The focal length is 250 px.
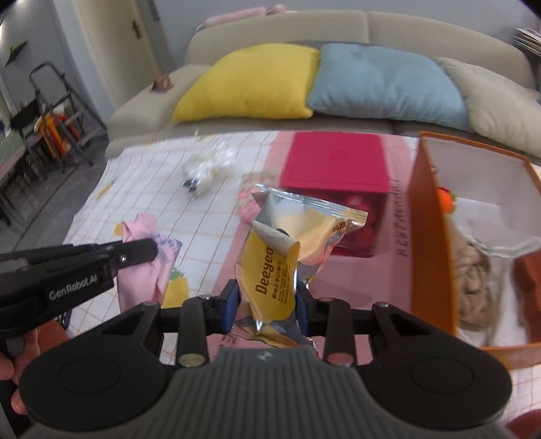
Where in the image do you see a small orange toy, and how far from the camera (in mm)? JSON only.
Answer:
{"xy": [446, 199], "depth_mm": 311}

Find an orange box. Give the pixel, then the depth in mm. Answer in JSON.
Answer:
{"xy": [429, 236], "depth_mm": 238}

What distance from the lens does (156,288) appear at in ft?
0.59

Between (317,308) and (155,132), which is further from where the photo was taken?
(155,132)

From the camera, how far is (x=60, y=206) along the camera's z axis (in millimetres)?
1538

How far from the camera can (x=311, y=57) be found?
2.216 ft

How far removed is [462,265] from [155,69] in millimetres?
3371

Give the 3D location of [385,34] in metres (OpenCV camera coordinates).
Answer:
(0.550, -0.897, 0.821)

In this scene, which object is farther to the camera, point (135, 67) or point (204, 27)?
point (135, 67)

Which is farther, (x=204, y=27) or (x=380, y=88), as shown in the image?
(x=204, y=27)

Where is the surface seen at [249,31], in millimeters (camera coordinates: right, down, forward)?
(-93, -1018, 1023)

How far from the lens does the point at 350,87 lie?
0.51m

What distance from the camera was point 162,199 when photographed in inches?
19.43

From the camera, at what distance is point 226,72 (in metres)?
0.66

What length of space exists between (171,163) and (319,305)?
57.5cm

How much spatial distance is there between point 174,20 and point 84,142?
4.376ft

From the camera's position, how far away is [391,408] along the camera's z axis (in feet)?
0.12

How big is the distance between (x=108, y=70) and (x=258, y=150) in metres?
2.45

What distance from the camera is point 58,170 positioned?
2.05 m
